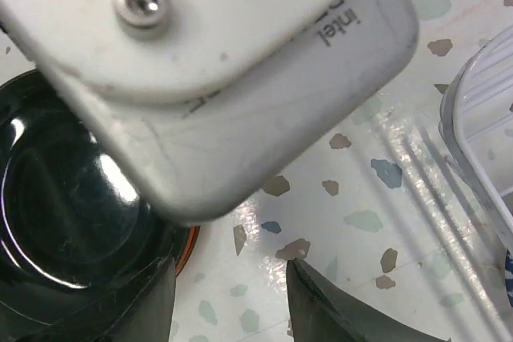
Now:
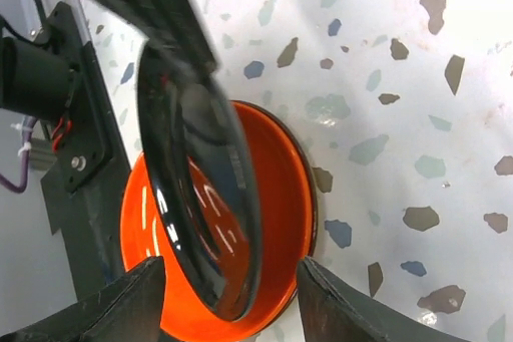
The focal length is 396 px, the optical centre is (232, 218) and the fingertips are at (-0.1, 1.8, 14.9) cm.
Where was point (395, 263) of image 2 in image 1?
[256, 223]
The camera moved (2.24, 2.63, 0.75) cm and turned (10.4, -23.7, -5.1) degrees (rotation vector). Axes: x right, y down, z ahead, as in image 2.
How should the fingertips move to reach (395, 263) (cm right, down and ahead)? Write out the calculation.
Match in image 1: (256, 223)
Lens distortion: small
Without the rotation = (256, 223) rotated by (-10.4, 23.7, 5.1) degrees = (434, 313)
Disparity in y = 313 - 263 = 50 px
Pixels from centre = 313 - 218 = 95 px
Depth = (focal length * move down - pixels from centre * move ahead) / disparity = (396 * 2.63 - 95 * 0.75) / 50 = (1041.48 - 71.25) / 50 = 970.23 / 50 = 19.4 cm
Right of the camera = (x - centre x) * depth / focal length = (395 - 232) * 19.4 / 396 = 8.0 cm
Down from the camera = (y - centre y) * depth / focal length = (263 - 218) * 19.4 / 396 = 2.2 cm
From the fingertips = (right, down, depth) - fingertips = (8.0, 2.2, 19.4) - (-0.1, 1.8, 14.9) = (8.1, 0.4, 4.5) cm
Would closing now pinch that exact spot? no
